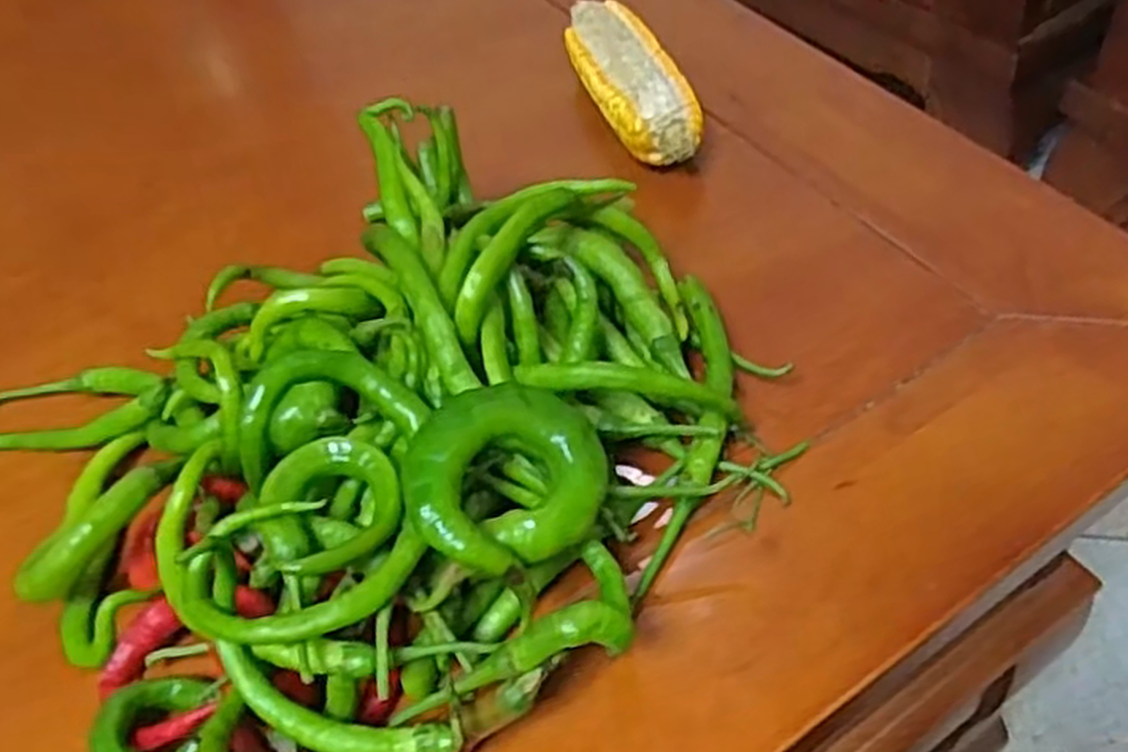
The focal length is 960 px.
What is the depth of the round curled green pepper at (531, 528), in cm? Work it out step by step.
Opposite edges: (401, 476), (610, 476)
Physical size ≈ 6.7 cm
Size in the image = 610 - 401 = 209 px
Distance from the camera = focal length · physical size / size in the image = 960 · 6.7 / 209 = 30.8 cm
